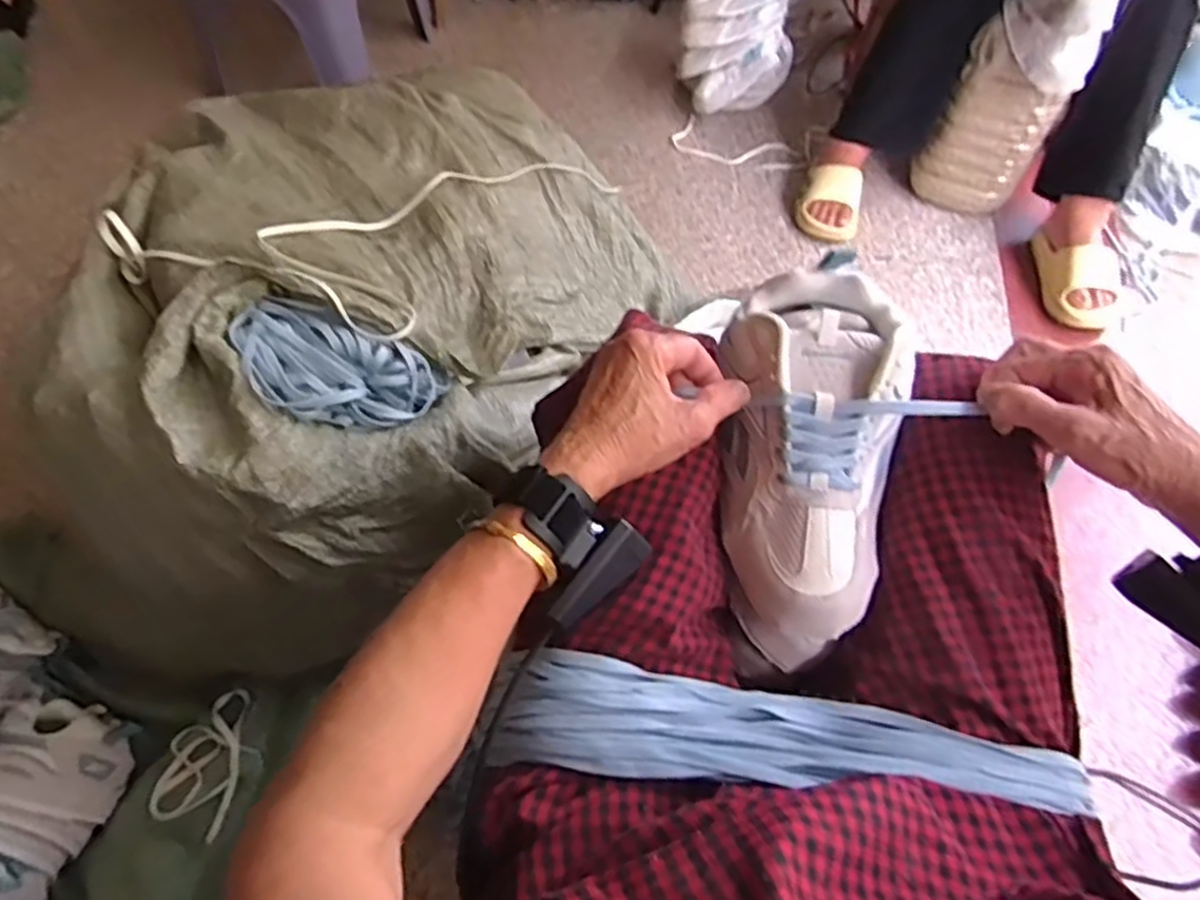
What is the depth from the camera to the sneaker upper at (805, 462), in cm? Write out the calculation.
Edge pixels: (818, 266), (815, 659)
True size across the view ≈ 25.5 cm
Size in pixels = √((818 - 815)² + (659 - 266)²) = 393 px
Focal length ≈ 720 px
Depth = focal length · true size / size in pixels = 720 · 25.5 / 393 = 46.7 cm
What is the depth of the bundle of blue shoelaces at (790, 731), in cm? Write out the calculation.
Edge pixels: (508, 704), (1081, 765)
True size across the view ≈ 32.8 cm
Size in pixels = √((1081 - 508)² + (765 - 704)²) = 576 px
Depth = focal length · true size / size in pixels = 720 · 32.8 / 576 = 41.0 cm
